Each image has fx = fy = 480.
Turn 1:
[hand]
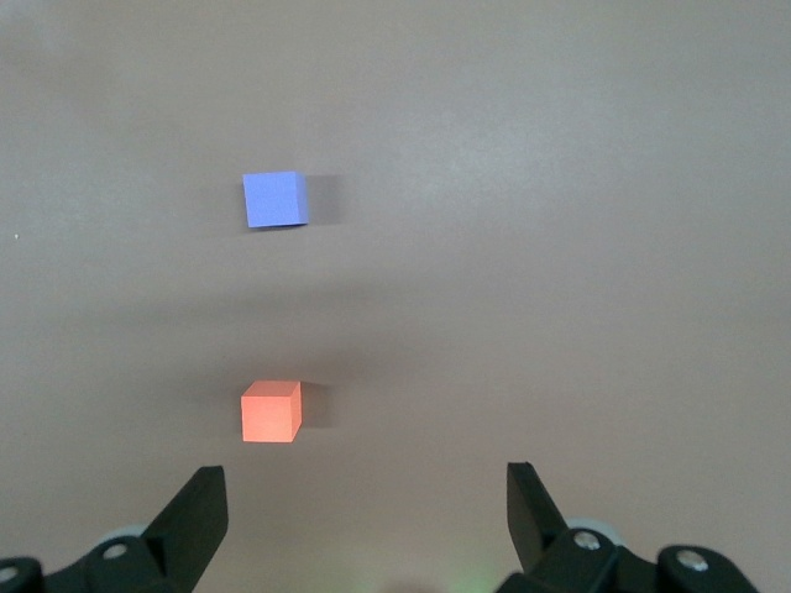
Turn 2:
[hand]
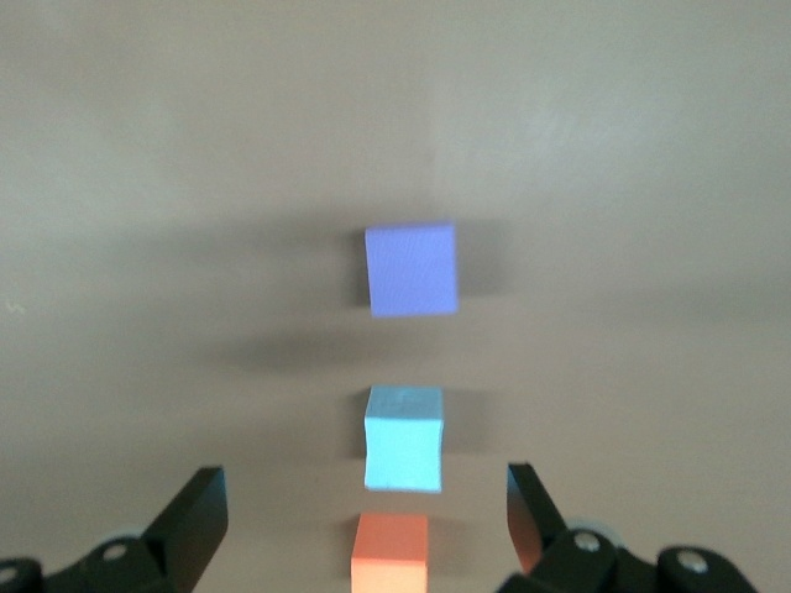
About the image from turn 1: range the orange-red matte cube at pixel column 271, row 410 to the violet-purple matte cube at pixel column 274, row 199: 255 mm
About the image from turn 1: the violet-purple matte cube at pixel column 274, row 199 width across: 70 mm
